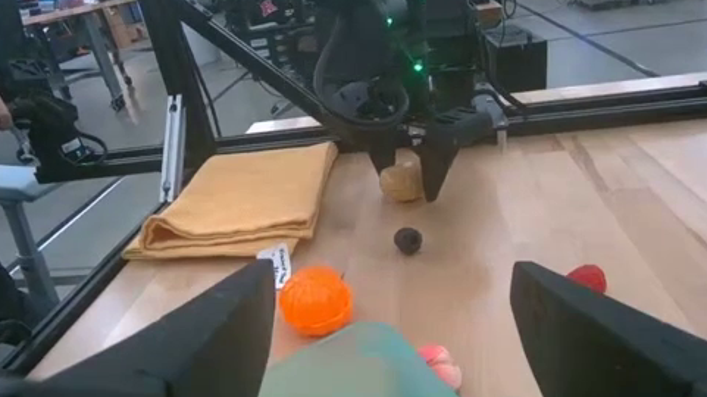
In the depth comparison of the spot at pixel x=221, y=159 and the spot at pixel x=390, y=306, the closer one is the spot at pixel x=390, y=306.
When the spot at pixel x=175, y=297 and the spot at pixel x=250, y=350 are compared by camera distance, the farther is the spot at pixel x=175, y=297.
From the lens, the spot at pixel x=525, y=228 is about 425mm away.
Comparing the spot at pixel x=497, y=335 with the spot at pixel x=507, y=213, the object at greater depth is the spot at pixel x=507, y=213.
